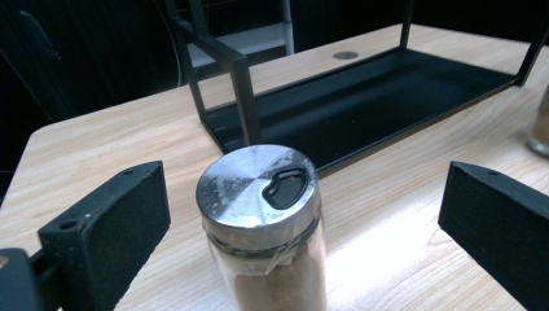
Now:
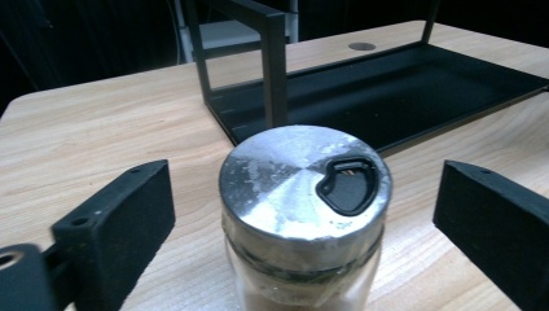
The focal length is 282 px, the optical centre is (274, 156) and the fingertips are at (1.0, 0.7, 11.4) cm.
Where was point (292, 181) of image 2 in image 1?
[247, 188]
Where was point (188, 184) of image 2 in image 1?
[188, 196]
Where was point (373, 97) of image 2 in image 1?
[352, 105]
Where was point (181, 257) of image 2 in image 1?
[184, 257]
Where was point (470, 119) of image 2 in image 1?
[440, 118]
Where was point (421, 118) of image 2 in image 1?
[394, 121]
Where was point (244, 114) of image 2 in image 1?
[235, 130]
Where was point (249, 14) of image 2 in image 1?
[220, 56]
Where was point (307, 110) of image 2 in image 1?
[291, 122]
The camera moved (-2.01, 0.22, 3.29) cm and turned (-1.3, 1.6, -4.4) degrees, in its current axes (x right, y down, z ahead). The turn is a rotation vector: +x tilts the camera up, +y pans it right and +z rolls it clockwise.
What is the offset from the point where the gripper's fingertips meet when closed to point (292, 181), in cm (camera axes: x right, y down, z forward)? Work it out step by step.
Match in image 1: (247, 188)
Lens distortion: small
Without the rotation = (247, 188) rotated by (1.3, -1.6, 4.4) degrees = (237, 179)
Parallax in x = 237 − 292 = -55 px
Pixels from centre = 237 − 274 = -37 px
Depth = (focal length × move right − pixels from centre × move ahead) ÷ parallax = (282 × (-2.01) − (-37) × 3.29) ÷ (-55) = (-566.82 − (-121.73)) ÷ (-55) = -445.09 ÷ (-55) = 8.1 cm
Right of the camera = (x − centre x) × depth ÷ focal length = (292 − 274) × 8.1 ÷ 282 = 0.5 cm
Down from the camera = (y − centre y) × depth ÷ focal length = (181 − 156) × 8.1 ÷ 282 = 0.7 cm
Offset = (right, down, depth) − fingertips = (0.5, 0.7, 8.1) − (1.0, 0.7, 11.4) = (-0.5, 0.0, -3.3) cm
Between the fingers? maybe
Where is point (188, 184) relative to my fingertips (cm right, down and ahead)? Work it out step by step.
Match in image 1: (188, 196)
Lens distortion: small
Without the rotation = (188, 196) rotated by (1.3, -1.6, 4.4) degrees = (177, 183)
Parallax in x = 177 − 188 = -11 px
Pixels from centre = 177 − 274 = -97 px
Depth = (focal length × move right − pixels from centre × move ahead) ÷ parallax = (282 × (-2.01) − (-97) × 3.29) ÷ (-11) = (-566.82 − (-319.13)) ÷ (-11) = -247.69 ÷ (-11) = 22.5 cm
Right of the camera = (x − centre x) × depth ÷ focal length = (188 − 274) × 22.5 ÷ 282 = -6.9 cm
Down from the camera = (y − centre y) × depth ÷ focal length = (184 − 156) × 22.5 ÷ 282 = 2.2 cm
Offset = (right, down, depth) − fingertips = (-6.9, 2.2, 22.5) − (1.0, 0.7, 11.4) = (-7.9, 1.5, 11.1) cm
Between the fingers? no
